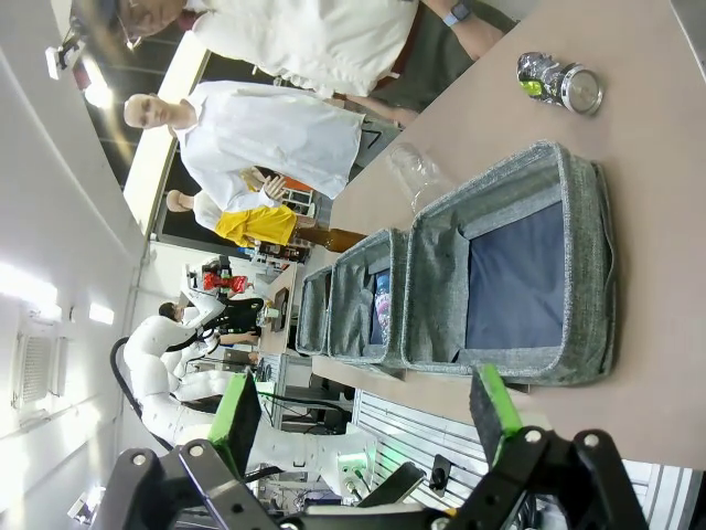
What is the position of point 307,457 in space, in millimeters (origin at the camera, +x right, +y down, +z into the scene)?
(-126, 502, 1005)

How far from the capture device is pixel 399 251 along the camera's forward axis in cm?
62.6

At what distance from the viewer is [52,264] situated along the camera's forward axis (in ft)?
8.376

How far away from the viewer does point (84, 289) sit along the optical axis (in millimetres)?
3290

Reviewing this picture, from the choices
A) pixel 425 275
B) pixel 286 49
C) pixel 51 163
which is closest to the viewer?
pixel 425 275

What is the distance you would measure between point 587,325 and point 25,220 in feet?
10.021

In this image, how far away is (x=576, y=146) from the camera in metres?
0.397

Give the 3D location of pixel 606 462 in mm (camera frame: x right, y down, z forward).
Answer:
(62, 46, 77)

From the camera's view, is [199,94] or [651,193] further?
[199,94]

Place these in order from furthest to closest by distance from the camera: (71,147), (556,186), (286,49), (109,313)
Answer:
(109,313), (71,147), (286,49), (556,186)

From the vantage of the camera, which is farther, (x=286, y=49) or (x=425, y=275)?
(x=286, y=49)

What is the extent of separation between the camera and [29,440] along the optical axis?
207.4cm

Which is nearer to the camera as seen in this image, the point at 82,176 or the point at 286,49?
the point at 286,49

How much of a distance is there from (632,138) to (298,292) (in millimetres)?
2310

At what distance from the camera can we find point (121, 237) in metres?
4.279

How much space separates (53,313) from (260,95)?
261.8 cm

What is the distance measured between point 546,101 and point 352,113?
120.0 cm

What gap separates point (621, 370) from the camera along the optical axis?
0.302 m

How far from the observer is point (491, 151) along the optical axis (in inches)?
22.16

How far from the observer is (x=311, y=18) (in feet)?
2.299

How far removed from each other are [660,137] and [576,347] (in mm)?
220

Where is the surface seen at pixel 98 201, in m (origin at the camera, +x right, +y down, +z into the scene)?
(-2.570, -0.719, 3.423)

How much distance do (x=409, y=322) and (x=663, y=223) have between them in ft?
1.176
